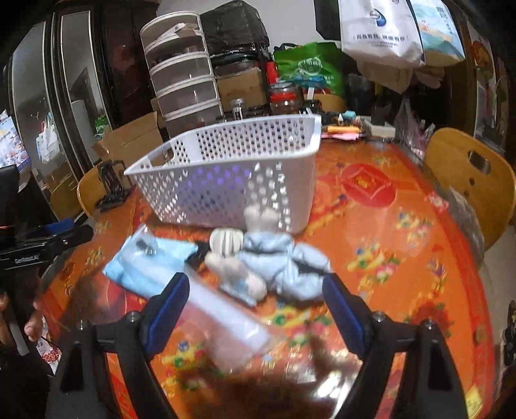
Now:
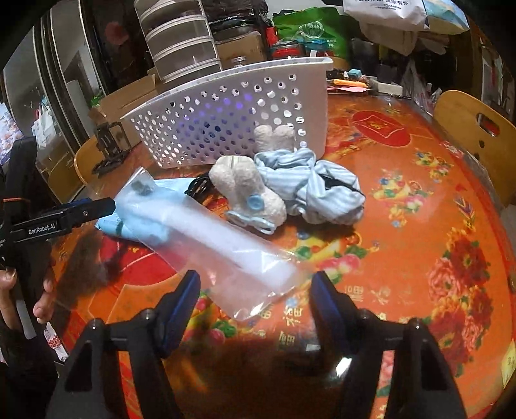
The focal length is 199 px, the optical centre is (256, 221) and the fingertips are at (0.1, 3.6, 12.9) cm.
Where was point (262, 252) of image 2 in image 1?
[245, 322]
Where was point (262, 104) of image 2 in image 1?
[252, 187]
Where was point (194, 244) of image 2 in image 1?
[190, 308]
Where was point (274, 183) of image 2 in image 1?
[257, 269]
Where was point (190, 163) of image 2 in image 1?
[188, 223]
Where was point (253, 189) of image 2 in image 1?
[239, 277]
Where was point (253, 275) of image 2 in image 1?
[238, 339]
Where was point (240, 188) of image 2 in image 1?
[228, 275]
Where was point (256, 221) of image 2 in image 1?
[241, 297]
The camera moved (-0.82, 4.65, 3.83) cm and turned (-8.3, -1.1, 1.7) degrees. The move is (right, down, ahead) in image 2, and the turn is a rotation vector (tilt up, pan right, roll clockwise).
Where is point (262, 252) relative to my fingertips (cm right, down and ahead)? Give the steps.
Same point in image 1: (245, 322)
Lens distortion: too large to triangulate
Estimated depth ≈ 14.0 cm
Right of the camera = (x - centre x) · depth / focal length = (262 - 256) · 14.0 / 199 = 0.4 cm
Down from the camera = (y - centre y) · depth / focal length = (252 - 221) · 14.0 / 199 = 2.2 cm
From the fingertips = (right, down, depth) - fingertips = (0.4, 2.2, 14.0) - (0.1, 3.6, 12.9) = (0.3, -1.4, 1.1) cm
Would closing now pinch that exact spot? maybe
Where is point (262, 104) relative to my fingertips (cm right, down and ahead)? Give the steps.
Same point in image 1: (252, 187)
Lens distortion: too large to triangulate
Estimated depth ≈ 17.1 cm
Right of the camera ≈ 0.7 cm
Down from the camera ≈ -11.5 cm
From the fingertips = (right, down, depth) - fingertips = (0.7, -11.5, 17.1) - (0.1, 3.6, 12.9) = (0.6, -15.1, 4.2) cm
Would closing now pinch that exact spot? no
